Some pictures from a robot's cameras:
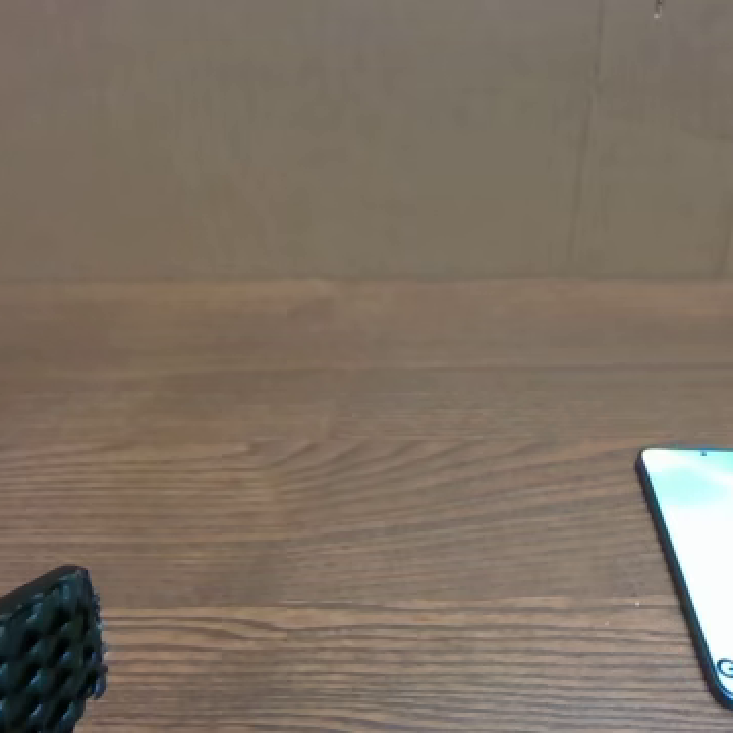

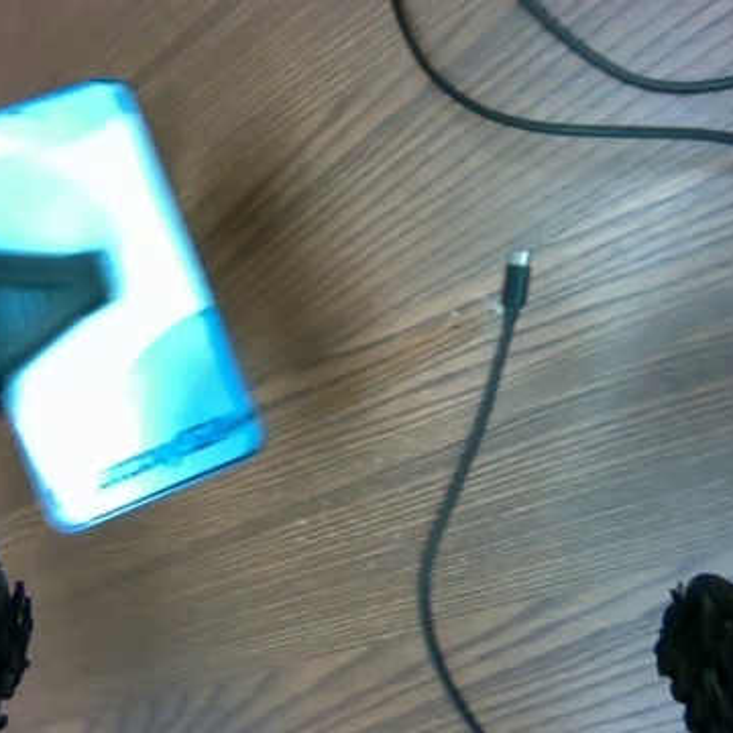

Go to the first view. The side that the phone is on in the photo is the right.
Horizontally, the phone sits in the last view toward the left.
